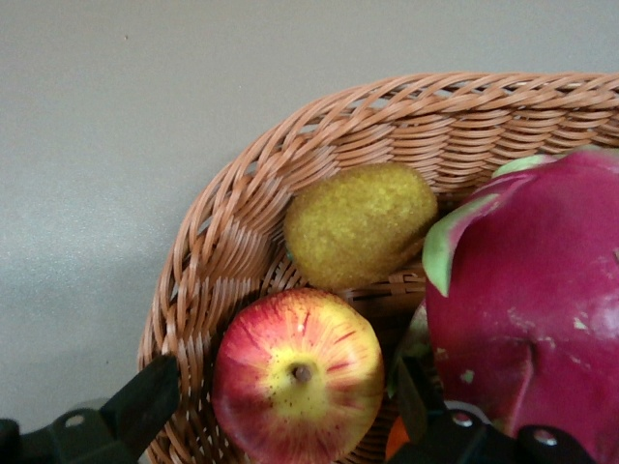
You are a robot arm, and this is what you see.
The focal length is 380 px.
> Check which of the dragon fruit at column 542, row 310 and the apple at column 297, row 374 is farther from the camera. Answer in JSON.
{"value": "apple"}
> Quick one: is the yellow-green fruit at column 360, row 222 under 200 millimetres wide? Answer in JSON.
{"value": true}
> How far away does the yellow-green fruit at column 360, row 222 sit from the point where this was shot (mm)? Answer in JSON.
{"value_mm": 147}
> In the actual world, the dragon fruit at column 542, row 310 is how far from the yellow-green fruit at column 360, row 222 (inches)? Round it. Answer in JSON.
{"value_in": 3}
